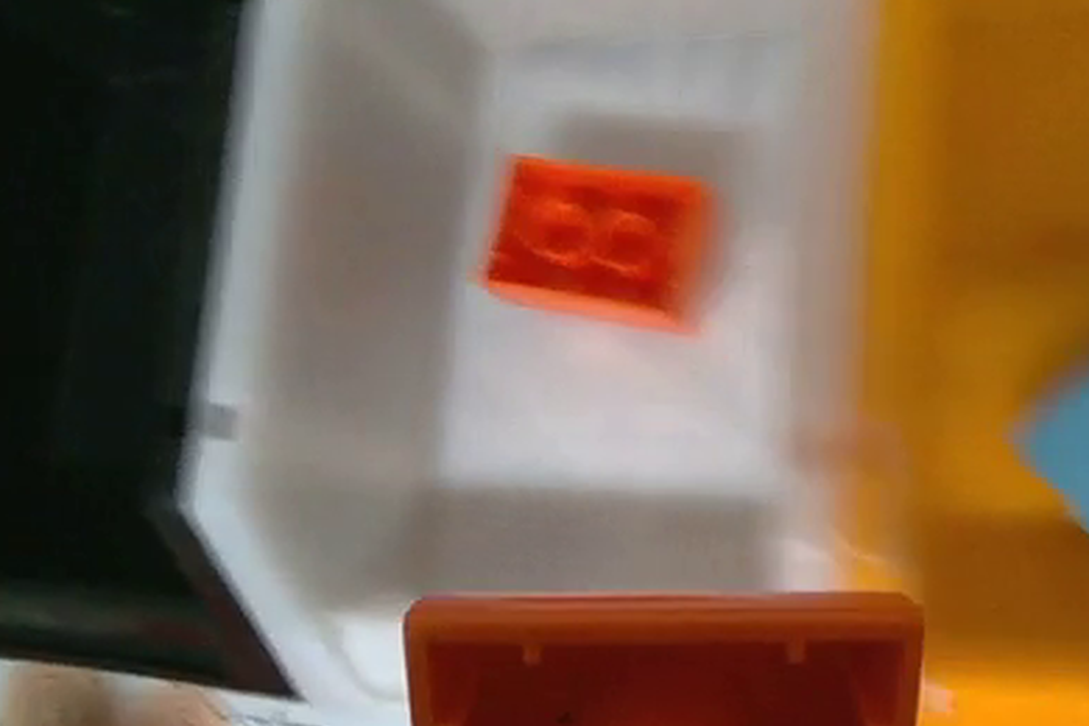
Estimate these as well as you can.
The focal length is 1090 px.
(1) Find the true width of the brick at pixel [598, 241].
(a) 3.4 cm
(b) 1.7 cm
(c) 6.9 cm
(d) 0.8 cm
Solution: a
(2) What's the end-to-end length of the brick at pixel [598, 241]?
(a) 2.9 cm
(b) 5.0 cm
Solution: b
